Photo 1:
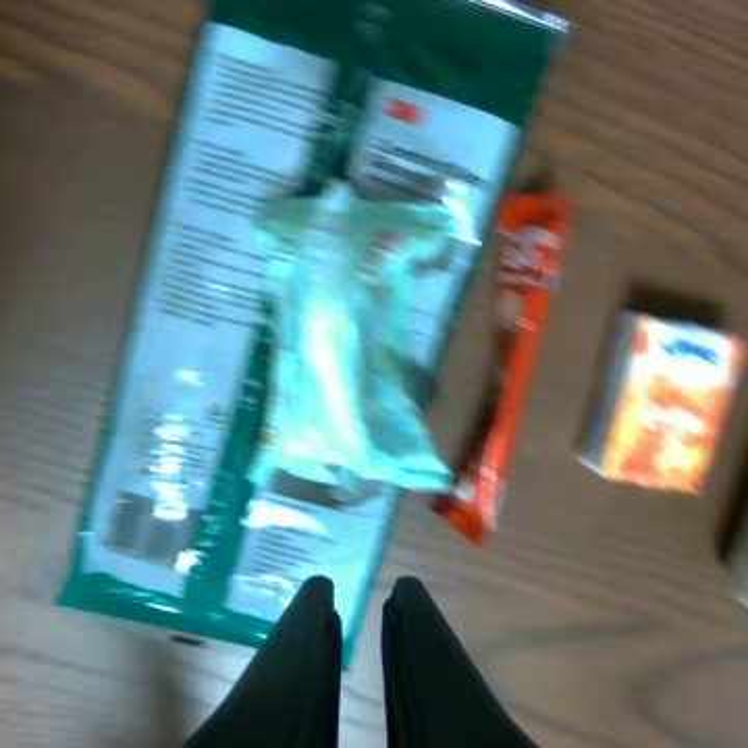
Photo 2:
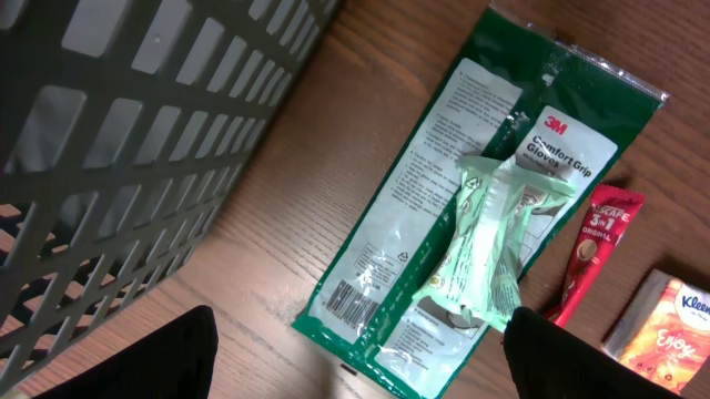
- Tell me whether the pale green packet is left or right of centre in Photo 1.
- left
